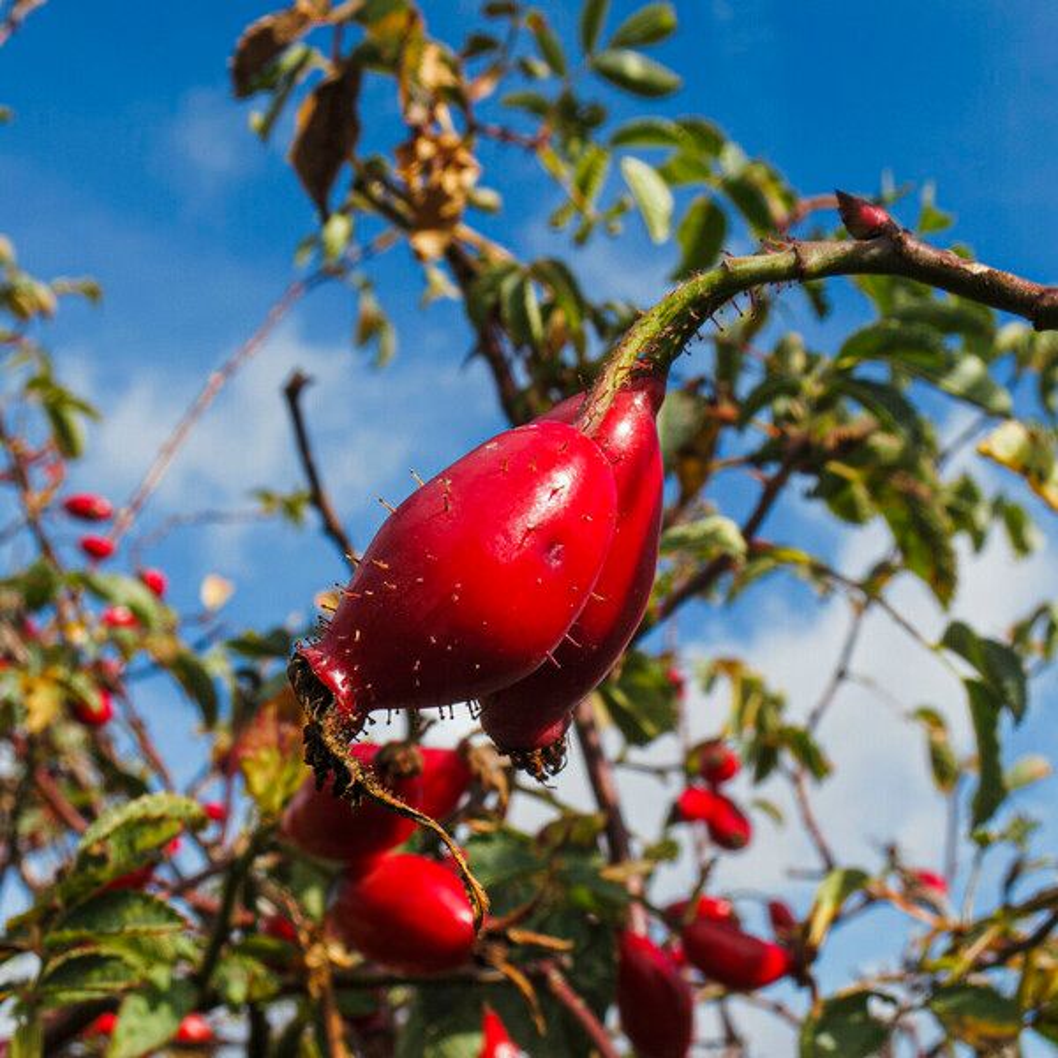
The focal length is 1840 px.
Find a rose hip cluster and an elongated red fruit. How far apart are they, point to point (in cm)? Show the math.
Rose hip cluster: pixel (505, 581), depth ≈ 10.9 cm
Elongated red fruit: pixel (609, 602), depth ≈ 11.4 cm
Difference in the image plane ≈ 0.7 cm
Depth difference = 11.4 − 10.9 = 0.5 cm
Distance = √(difference in the image plane² + depth difference²) = √(0.7² + 0.5²) = 0.9 cm
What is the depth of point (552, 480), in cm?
11.1
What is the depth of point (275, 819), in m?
0.154
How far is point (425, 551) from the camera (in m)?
0.109
